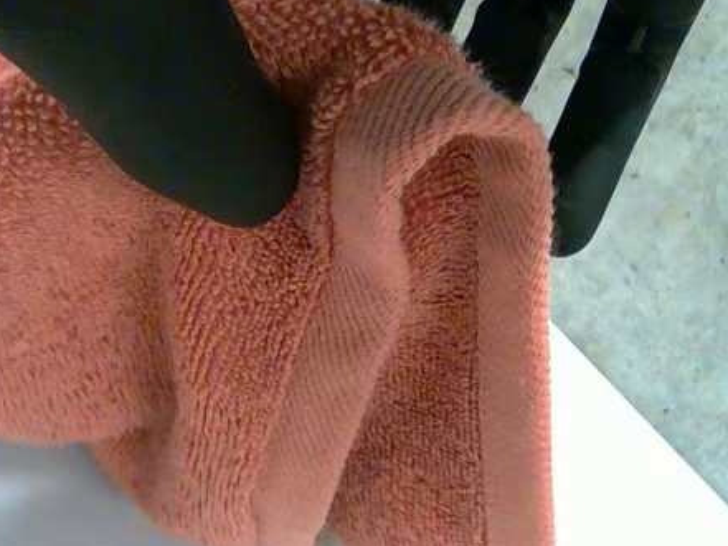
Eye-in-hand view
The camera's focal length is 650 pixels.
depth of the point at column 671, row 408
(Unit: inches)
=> It's 22.0in away.
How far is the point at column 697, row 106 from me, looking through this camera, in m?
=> The depth is 0.510m.
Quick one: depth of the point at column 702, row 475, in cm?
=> Approximately 55.4cm.
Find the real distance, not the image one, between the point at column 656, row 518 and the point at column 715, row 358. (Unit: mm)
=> Approximately 163mm.
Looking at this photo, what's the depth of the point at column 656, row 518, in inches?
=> 17.2in from the camera.
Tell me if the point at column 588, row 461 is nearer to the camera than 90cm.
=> Yes
